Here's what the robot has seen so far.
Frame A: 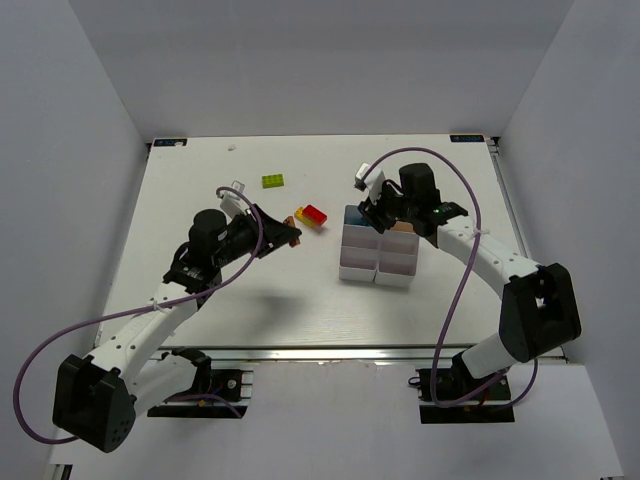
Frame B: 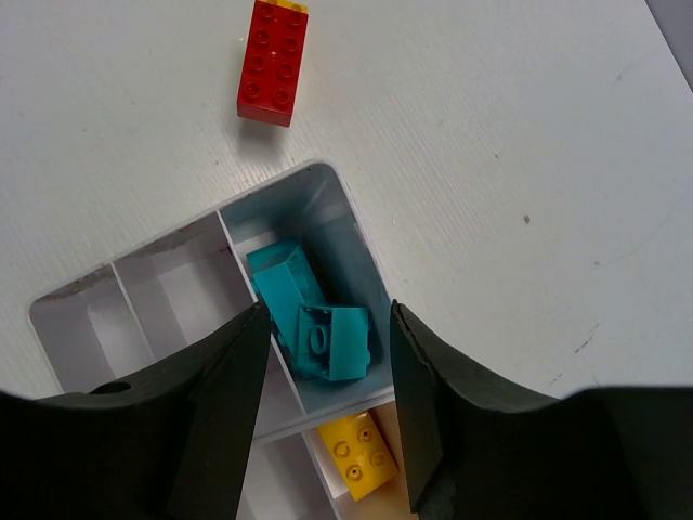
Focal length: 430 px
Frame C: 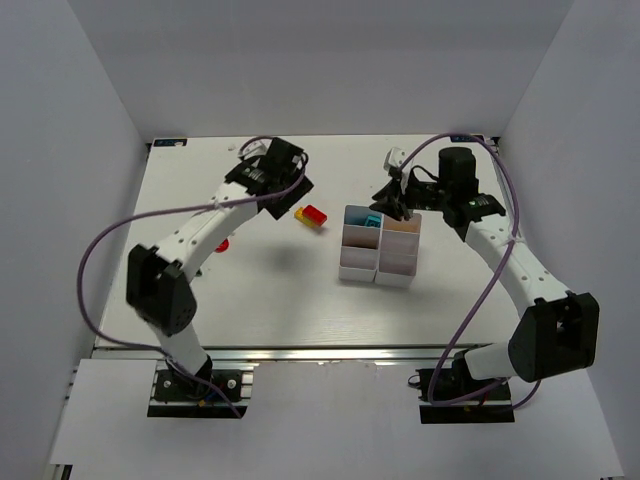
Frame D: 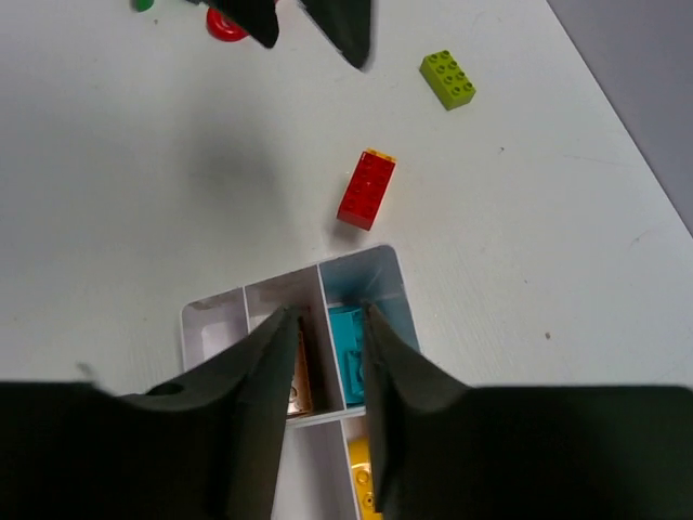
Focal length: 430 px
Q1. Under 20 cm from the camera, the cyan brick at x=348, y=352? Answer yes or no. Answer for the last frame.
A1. no

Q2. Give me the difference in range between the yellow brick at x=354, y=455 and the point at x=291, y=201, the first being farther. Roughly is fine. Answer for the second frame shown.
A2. 4 cm

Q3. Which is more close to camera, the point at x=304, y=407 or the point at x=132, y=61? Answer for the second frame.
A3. the point at x=304, y=407

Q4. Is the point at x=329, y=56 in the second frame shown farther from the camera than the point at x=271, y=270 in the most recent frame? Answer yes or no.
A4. no

